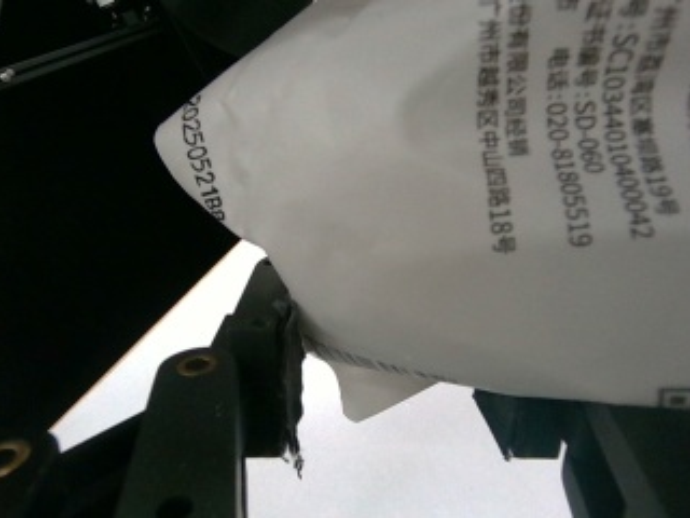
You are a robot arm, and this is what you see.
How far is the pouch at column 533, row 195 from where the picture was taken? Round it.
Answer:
Somewhere near 6 cm.
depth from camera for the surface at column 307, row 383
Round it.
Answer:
It's about 29 cm away.
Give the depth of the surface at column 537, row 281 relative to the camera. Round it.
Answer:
Its depth is about 6 cm.
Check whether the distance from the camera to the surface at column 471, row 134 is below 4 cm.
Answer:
No.
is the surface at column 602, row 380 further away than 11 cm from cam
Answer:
No.
